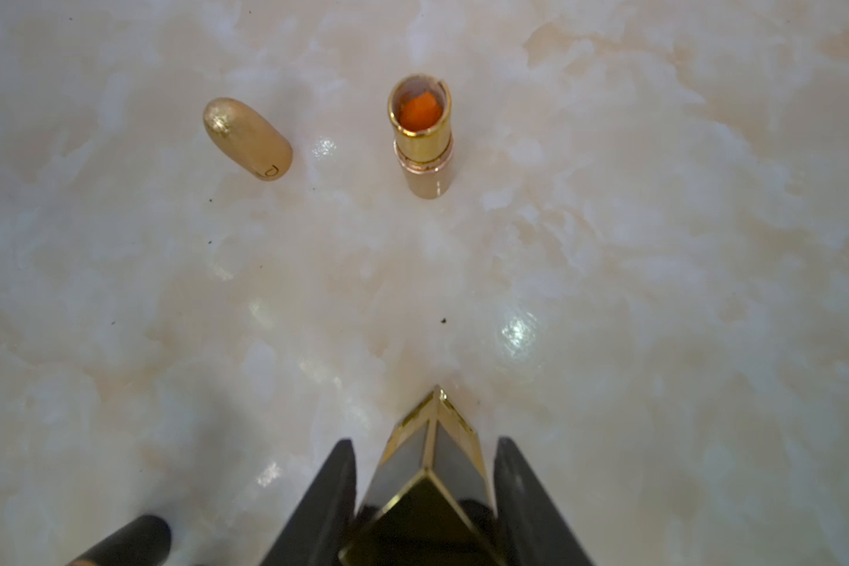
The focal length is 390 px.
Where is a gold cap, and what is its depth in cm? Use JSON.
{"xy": [239, 129], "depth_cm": 13.0}
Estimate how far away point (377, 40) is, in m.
0.167
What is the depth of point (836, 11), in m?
0.156
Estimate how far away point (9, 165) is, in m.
0.170
